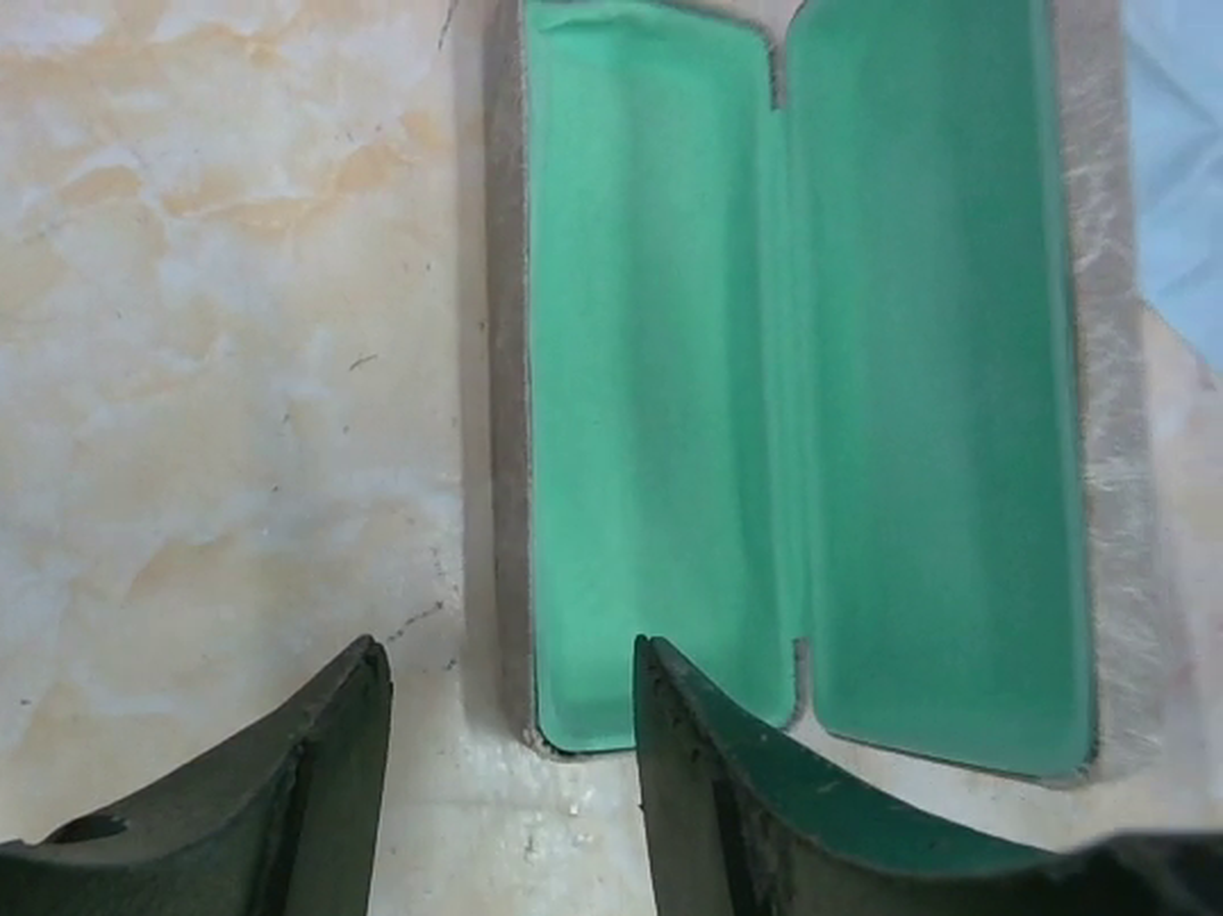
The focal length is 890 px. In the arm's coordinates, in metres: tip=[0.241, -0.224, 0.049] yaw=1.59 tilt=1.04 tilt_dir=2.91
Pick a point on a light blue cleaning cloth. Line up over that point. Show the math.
Light blue cleaning cloth: at (1174, 210)
Spot straight below the gripper: (450, 660)
Gap right in the picture ≈ 0.236 m
Gap up in the picture ≈ 0.139 m
Picture right, in the arm's axes = (cos(yaw), sin(yaw)) = (cos(1.59), sin(1.59)) = (-0.019, 1.000)
Picture up, in the arm's axes = (-sin(yaw), cos(yaw)) = (-1.000, -0.019)
Move = gap right × picture right + gap up × picture up = 0.236 × (-0.019, 1.000) + 0.139 × (-1.000, -0.019) = (-0.143, 0.233) m
Goal = tip + move = (0.241, -0.224) + (-0.143, 0.233) = (0.098, 0.009) m
Distance to move = √((-0.143)² + 0.233²) = 0.273 m
Lined up before the move (within 0.02 m)? 0.273 ≥ 0.02, so no
